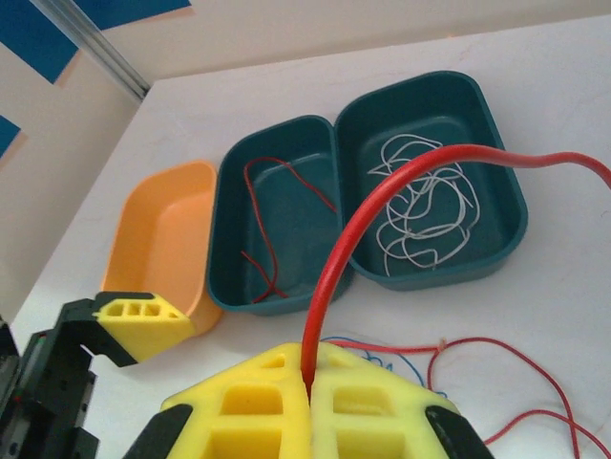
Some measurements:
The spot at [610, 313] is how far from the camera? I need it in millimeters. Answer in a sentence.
The estimated depth of the spot at [610, 313] from the camera is 311 mm.

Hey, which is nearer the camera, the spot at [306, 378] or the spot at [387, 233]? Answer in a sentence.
Of the spot at [306, 378] and the spot at [387, 233], the camera is closer to the spot at [306, 378].

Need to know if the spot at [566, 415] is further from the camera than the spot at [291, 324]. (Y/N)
N

